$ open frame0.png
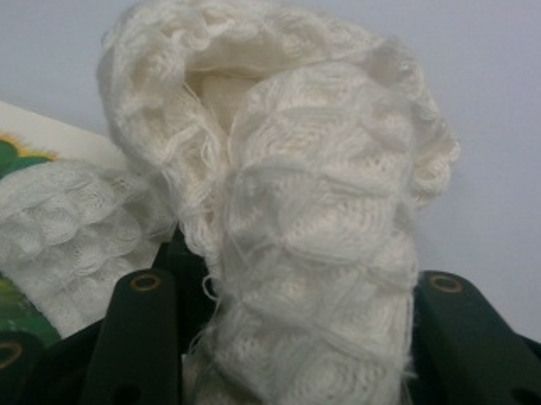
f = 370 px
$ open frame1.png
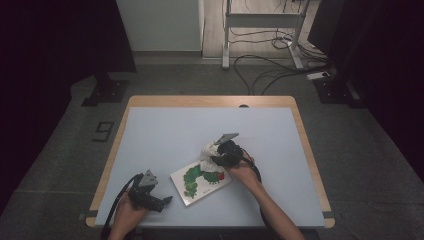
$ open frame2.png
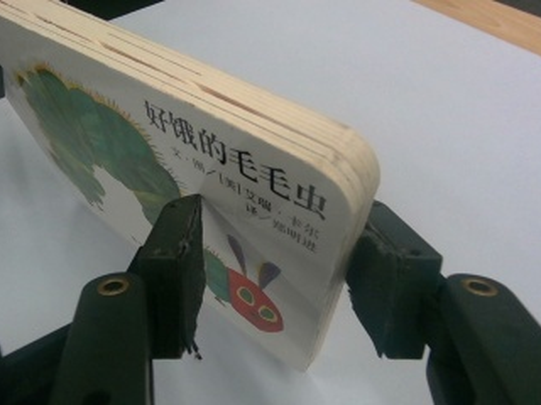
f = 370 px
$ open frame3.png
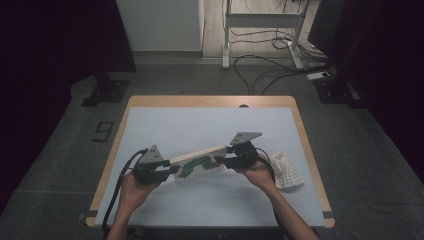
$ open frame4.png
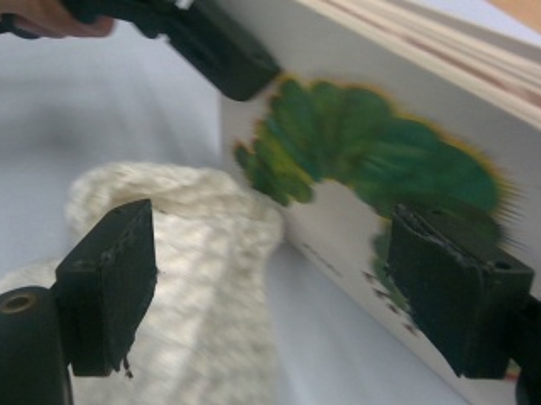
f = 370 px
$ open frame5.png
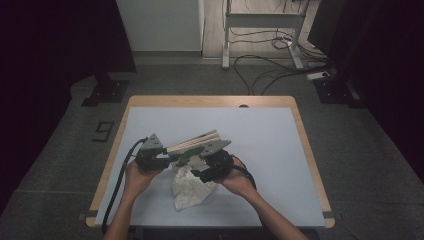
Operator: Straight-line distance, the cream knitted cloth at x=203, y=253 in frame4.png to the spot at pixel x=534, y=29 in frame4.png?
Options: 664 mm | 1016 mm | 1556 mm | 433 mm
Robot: 433 mm
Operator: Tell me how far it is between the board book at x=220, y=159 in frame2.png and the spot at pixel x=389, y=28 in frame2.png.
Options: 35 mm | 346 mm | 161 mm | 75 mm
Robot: 346 mm
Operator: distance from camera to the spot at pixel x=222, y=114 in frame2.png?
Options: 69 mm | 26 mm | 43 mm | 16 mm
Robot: 69 mm
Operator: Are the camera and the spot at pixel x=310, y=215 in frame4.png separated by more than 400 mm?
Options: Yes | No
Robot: No
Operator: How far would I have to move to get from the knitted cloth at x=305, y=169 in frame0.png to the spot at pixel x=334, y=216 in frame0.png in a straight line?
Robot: 10 mm
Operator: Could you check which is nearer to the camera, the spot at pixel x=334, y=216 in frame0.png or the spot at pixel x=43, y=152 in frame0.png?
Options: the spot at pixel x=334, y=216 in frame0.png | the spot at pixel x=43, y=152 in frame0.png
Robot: the spot at pixel x=334, y=216 in frame0.png
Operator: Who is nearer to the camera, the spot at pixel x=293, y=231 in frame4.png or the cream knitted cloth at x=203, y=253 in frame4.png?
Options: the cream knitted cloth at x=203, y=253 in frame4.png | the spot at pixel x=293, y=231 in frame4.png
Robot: the cream knitted cloth at x=203, y=253 in frame4.png
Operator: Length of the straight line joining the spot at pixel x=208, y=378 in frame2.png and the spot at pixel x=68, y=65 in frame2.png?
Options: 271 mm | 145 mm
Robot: 145 mm
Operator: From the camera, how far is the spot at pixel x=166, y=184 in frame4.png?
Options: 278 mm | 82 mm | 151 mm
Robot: 151 mm
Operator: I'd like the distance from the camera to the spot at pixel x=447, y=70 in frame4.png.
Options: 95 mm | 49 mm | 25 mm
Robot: 95 mm
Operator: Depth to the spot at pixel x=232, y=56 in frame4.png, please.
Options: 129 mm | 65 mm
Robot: 129 mm
